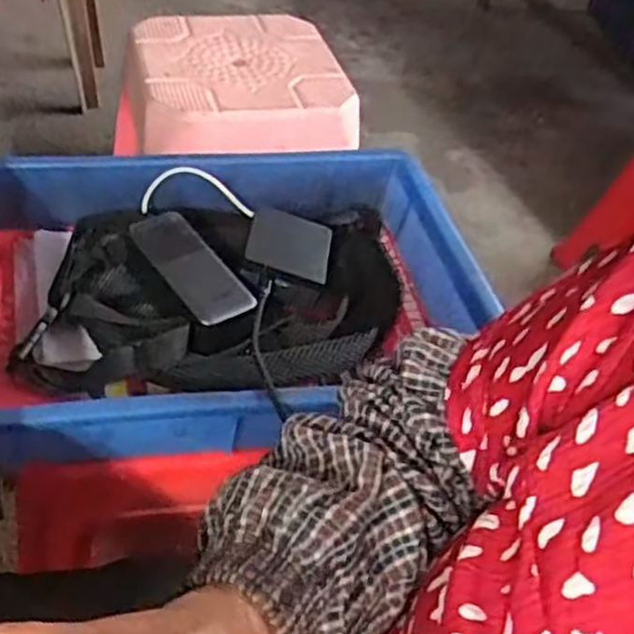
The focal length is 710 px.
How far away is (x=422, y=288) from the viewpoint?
67.4 cm

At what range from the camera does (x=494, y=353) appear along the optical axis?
332 millimetres

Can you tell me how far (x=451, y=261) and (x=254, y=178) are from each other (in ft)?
0.639

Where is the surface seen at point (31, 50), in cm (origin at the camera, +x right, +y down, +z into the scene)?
(-85.3, -79.5, 201.1)

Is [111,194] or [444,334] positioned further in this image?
[111,194]

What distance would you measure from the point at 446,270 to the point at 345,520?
0.393 m

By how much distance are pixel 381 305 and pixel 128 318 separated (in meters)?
0.229

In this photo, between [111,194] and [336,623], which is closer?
[336,623]

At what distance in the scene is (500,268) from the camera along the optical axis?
173.5 cm

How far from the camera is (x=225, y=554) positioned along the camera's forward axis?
255mm

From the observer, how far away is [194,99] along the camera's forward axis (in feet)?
2.945

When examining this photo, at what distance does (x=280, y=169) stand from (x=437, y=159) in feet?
3.981

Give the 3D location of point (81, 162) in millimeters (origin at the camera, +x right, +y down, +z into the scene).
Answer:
(-214, -140, 616)

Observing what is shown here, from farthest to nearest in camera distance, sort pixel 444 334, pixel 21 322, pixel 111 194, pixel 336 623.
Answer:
pixel 111 194
pixel 21 322
pixel 444 334
pixel 336 623

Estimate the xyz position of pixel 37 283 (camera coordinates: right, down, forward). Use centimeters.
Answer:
(-24.9, -3.1, 59.7)

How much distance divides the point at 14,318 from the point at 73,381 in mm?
93

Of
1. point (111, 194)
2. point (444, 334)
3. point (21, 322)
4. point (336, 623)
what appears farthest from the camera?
point (111, 194)

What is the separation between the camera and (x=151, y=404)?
0.451m

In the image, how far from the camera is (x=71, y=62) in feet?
5.735

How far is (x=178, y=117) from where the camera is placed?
899mm

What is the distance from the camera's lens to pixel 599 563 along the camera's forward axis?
0.219 m

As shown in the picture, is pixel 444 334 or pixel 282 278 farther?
pixel 282 278

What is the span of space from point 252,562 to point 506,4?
2312mm
